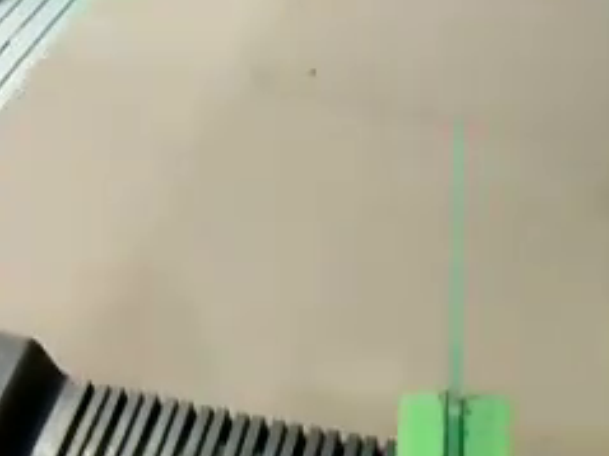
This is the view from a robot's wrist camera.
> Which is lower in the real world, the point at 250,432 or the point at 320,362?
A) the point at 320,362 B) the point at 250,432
A)
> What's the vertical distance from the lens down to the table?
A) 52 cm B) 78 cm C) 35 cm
C)
